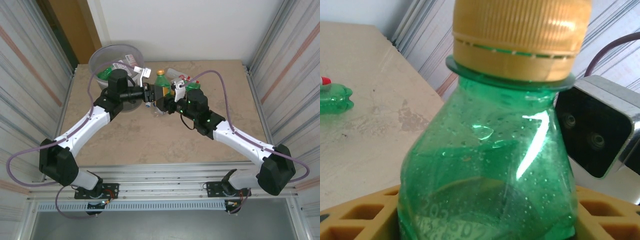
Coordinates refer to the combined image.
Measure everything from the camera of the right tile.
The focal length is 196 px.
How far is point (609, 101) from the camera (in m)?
0.09
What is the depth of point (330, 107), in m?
0.37
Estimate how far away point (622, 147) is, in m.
0.09
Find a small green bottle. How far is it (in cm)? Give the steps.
Position in the image: (332, 97)
Opposite edges: (336, 83), (336, 113)
Size in the image = 113 - 83 = 30 px
Physical size ≈ 6.0 cm
Depth = focal length * physical size / size in the image = 196 * 6.0 / 30 = 39.2 cm
